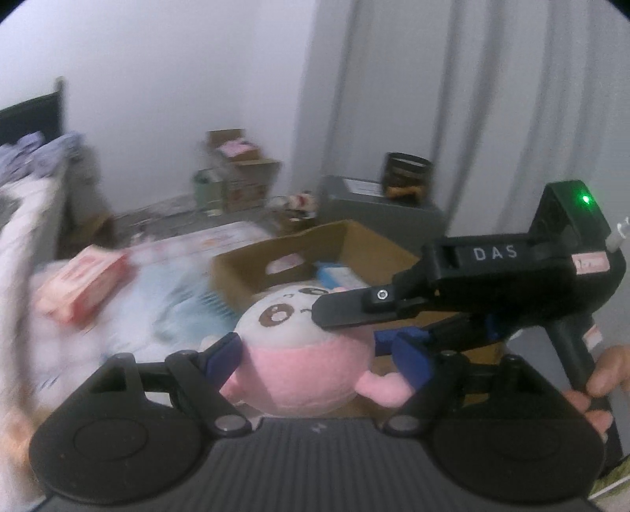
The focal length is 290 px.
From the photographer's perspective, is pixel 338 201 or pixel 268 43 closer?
pixel 338 201

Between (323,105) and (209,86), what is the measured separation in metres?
0.813

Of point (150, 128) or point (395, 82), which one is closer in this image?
point (395, 82)

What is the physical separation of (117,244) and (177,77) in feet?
3.706

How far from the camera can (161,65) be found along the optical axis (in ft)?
4.357

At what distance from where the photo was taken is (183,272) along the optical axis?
1.252 feet

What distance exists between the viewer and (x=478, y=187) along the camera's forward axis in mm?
1177

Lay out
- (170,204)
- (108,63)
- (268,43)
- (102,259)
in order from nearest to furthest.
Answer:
1. (102,259)
2. (108,63)
3. (268,43)
4. (170,204)

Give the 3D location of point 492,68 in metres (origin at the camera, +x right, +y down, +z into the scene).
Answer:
(0.789, -0.910, 0.937)

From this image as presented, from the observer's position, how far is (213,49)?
1.474 metres

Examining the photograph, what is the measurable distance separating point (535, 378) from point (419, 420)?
47 millimetres

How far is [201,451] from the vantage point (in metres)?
0.048

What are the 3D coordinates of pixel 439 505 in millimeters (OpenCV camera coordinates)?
(20, 40, 34)

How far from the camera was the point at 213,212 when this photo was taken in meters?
1.831

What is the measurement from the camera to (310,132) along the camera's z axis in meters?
1.690

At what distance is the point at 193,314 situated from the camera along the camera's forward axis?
1.035ft

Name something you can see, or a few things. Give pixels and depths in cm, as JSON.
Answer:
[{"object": "open cardboard box", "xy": [315, 244], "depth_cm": 55.6}]

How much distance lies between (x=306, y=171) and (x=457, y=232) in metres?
1.028
